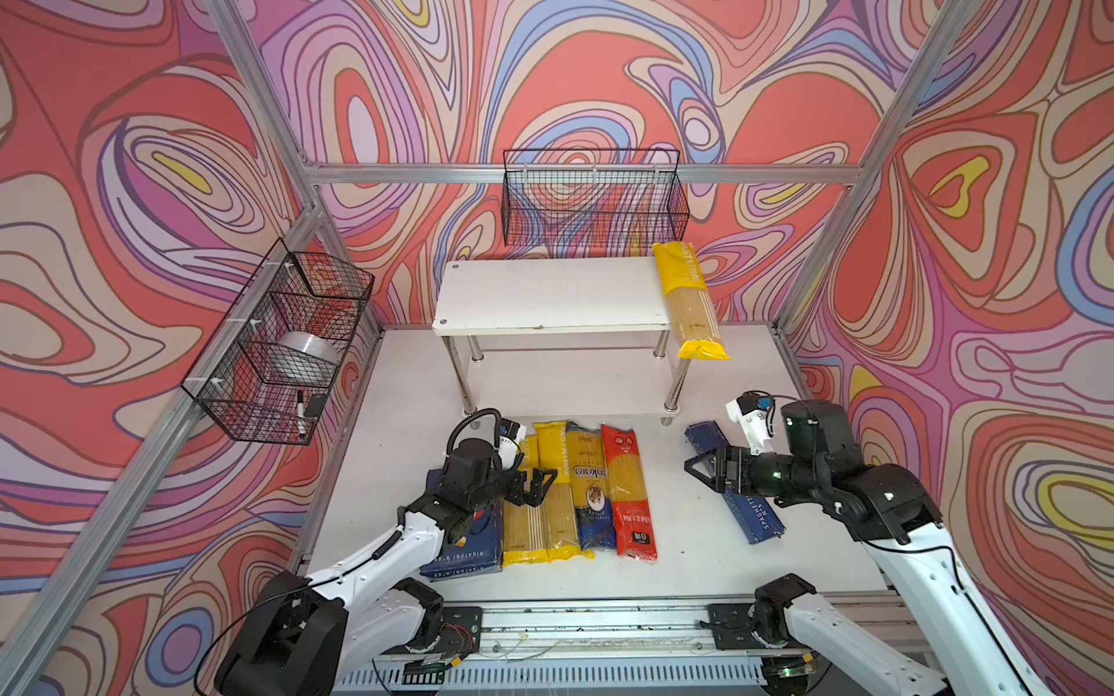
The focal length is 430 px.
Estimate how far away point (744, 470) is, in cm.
58.4
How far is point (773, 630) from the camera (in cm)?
67.0
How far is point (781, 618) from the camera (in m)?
0.647
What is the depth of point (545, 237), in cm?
107.2
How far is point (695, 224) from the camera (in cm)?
104.6
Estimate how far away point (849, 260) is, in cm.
102.4
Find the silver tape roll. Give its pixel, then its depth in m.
(303, 347), 0.748 m
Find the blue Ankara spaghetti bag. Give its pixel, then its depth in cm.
(592, 474), 91.3 cm
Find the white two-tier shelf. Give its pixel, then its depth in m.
(610, 295), 0.802 m
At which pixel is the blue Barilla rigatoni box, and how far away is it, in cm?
(479, 548), 77.3 cm
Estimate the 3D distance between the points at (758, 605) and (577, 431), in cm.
46.8
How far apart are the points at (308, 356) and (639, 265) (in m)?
0.635
